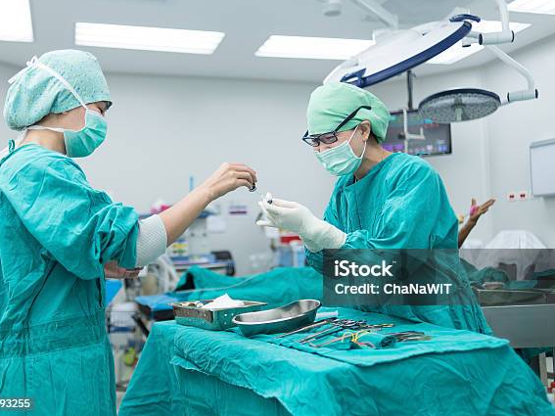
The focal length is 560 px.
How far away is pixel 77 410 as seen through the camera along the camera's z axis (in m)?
1.41

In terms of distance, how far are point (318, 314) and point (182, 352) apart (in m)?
0.50

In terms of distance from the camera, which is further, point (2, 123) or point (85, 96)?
point (2, 123)

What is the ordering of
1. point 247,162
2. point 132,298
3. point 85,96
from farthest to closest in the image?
point 247,162
point 132,298
point 85,96

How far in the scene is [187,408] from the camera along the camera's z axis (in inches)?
71.8

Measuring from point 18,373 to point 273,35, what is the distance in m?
4.52

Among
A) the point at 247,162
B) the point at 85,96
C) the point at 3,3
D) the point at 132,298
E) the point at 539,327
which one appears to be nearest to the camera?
the point at 85,96

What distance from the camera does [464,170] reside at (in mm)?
6768

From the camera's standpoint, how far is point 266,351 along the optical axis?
56.8 inches

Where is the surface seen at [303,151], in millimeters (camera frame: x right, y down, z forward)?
(341, -733, 7216)

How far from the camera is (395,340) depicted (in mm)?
1443

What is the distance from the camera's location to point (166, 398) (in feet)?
6.64

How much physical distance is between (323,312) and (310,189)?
17.2 feet

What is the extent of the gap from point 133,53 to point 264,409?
16.5 feet

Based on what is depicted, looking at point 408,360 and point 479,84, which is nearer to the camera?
point 408,360

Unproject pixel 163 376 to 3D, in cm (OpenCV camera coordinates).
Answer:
(-42, 62, 205)

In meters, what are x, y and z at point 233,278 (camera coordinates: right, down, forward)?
(-0.34, 0.55, 4.33)

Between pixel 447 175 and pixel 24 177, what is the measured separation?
615cm

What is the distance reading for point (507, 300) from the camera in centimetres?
296

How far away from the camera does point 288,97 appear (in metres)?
7.20

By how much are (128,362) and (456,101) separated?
11.6 feet

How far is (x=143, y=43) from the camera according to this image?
5546 mm

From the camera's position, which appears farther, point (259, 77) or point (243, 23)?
point (259, 77)
